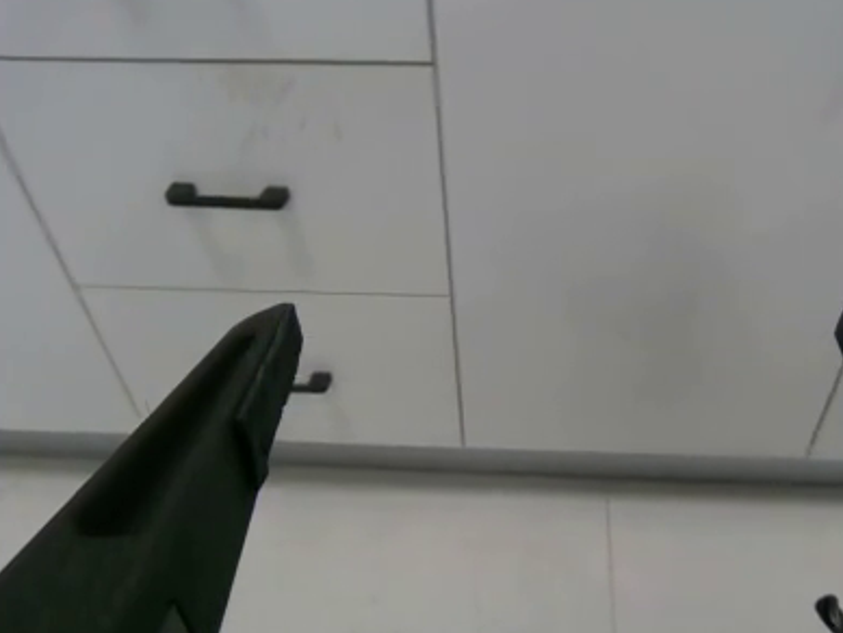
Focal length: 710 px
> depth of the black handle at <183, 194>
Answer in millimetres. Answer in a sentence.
Seen from the camera, the black handle at <183, 194> lies at a depth of 606 millimetres.
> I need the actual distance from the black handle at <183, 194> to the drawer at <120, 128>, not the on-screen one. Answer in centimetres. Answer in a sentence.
The segment joining the black handle at <183, 194> and the drawer at <120, 128> has a length of 6.8 centimetres.
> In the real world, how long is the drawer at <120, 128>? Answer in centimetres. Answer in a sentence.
Judging from the image, the drawer at <120, 128> is about 36.6 centimetres long.
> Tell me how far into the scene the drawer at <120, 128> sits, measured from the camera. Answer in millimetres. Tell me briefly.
The depth of the drawer at <120, 128> is 584 millimetres.
